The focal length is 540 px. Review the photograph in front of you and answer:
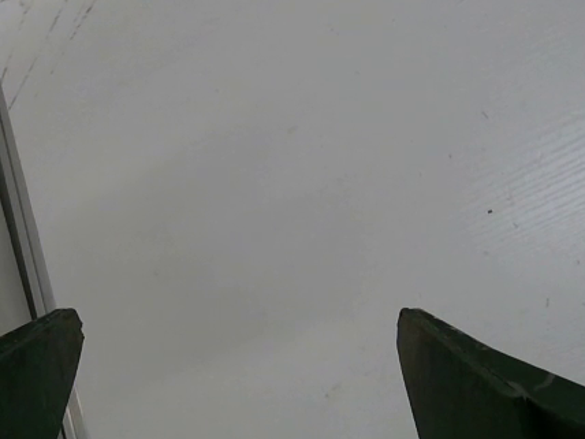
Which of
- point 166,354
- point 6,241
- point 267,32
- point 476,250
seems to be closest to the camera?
point 476,250

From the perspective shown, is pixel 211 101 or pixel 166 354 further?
pixel 211 101

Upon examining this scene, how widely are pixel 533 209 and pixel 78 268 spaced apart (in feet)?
1.15

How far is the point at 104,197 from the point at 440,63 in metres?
0.28

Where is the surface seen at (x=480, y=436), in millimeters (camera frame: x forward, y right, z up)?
(95, 33, -39)

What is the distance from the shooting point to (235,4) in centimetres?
44.8

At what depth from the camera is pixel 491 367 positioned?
0.10 meters

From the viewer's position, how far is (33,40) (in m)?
0.52

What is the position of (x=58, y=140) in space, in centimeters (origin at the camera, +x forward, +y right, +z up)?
(48.2, -21.5, 7.3)

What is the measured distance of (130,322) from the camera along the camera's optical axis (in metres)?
0.41

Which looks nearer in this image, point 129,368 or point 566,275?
point 566,275

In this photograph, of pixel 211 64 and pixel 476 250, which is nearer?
pixel 476 250

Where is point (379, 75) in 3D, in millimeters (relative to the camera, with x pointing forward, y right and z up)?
(393, 61, 101)

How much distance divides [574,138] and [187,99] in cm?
28.2

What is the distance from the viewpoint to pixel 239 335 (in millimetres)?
383

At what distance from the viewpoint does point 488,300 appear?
33.6 centimetres

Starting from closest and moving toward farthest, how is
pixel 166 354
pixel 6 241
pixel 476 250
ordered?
pixel 476 250
pixel 166 354
pixel 6 241

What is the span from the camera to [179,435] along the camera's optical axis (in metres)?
0.38

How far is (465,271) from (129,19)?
1.180ft

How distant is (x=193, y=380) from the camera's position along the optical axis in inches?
15.23

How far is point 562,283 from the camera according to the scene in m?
0.33

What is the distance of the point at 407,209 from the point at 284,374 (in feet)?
0.46

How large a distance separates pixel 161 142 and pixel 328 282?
18.5 cm
